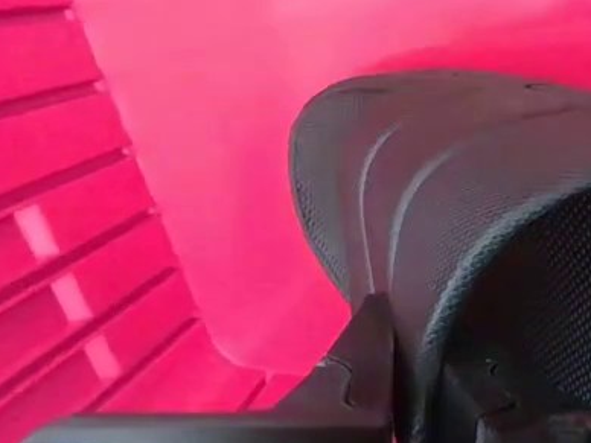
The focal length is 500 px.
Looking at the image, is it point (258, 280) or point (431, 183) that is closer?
point (431, 183)

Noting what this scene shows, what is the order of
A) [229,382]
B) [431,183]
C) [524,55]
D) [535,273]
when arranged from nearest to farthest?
[431,183] → [535,273] → [524,55] → [229,382]

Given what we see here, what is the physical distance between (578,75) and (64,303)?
0.210m

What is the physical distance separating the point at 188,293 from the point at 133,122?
9.0cm

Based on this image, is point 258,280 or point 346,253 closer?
point 346,253

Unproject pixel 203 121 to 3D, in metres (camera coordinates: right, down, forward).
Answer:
(-0.039, -0.044, 0.223)

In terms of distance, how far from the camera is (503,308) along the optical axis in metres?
0.129

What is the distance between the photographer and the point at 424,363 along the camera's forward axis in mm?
78

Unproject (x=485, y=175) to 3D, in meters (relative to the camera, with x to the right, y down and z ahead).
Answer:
(0.033, -0.008, 0.084)

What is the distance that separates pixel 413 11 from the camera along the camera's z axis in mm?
166

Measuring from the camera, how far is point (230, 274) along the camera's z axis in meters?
0.254

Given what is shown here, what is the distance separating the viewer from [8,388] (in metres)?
0.190

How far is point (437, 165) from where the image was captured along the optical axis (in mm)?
97

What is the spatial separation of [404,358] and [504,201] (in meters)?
0.031

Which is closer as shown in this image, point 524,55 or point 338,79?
point 524,55

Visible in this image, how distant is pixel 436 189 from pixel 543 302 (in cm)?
5.6

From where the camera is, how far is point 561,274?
0.120m

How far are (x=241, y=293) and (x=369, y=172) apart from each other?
14.7 cm

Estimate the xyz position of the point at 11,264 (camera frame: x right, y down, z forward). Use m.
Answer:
(-0.104, 0.016, 0.195)

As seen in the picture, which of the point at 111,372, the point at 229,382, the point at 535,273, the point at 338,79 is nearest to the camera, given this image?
the point at 535,273

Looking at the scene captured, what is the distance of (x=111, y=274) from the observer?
9.11 inches

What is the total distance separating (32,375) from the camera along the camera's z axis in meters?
0.197

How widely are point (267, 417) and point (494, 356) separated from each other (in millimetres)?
47
